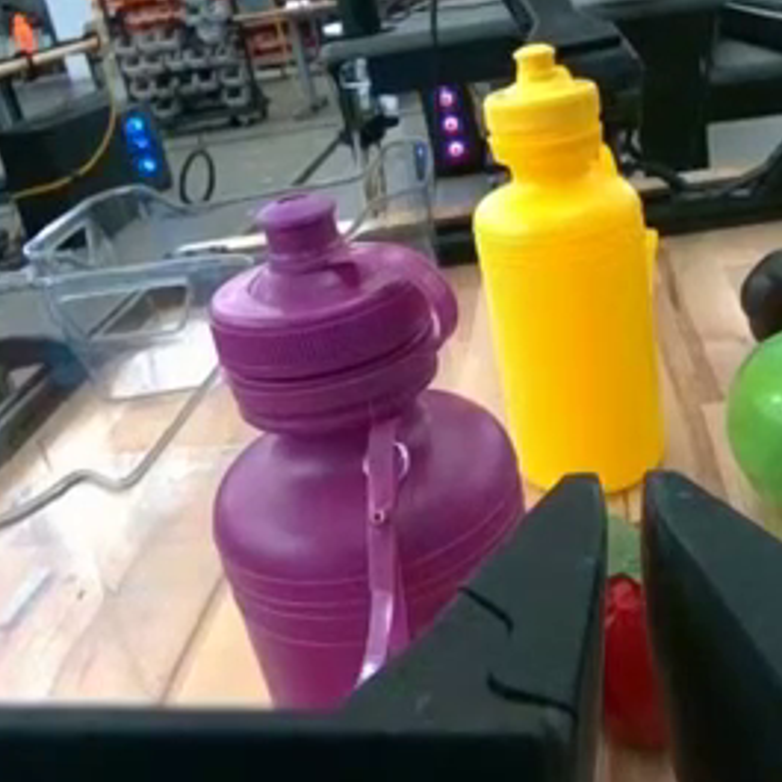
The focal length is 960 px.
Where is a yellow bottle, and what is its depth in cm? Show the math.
Location: (565, 240)
Edge pixels: (529, 45), (609, 487)
Size in pixels = sqrt((609 - 529)^2 + (487 - 45)^2) = 449 px
Real size ≈ 19.6 cm
Depth = focal length * real size / size in pixels = 960 * 19.6 / 449 = 41.9 cm
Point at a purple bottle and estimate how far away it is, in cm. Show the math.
Location: (367, 503)
Edge pixels: (221, 484), (456, 396)
Size in pixels = sqrt((456 - 221)^2 + (484 - 396)^2) = 251 px
Real size ≈ 5.6 cm
Depth = focal length * real size / size in pixels = 960 * 5.6 / 251 = 21.4 cm
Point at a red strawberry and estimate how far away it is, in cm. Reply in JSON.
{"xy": [630, 680], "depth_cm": 28.5}
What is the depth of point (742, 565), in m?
0.081
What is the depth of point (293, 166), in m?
4.709
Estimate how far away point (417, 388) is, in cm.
20.3
